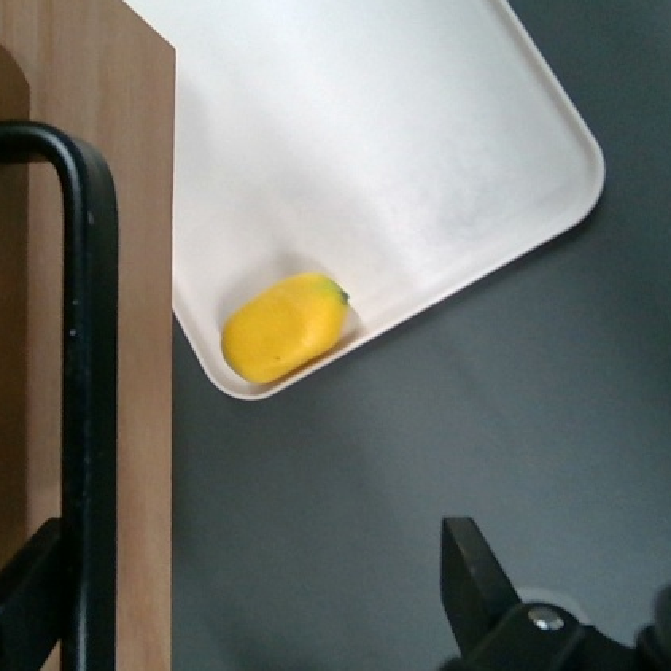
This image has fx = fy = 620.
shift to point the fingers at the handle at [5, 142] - 6 cm left; 10 cm up
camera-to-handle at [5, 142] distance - 14 cm
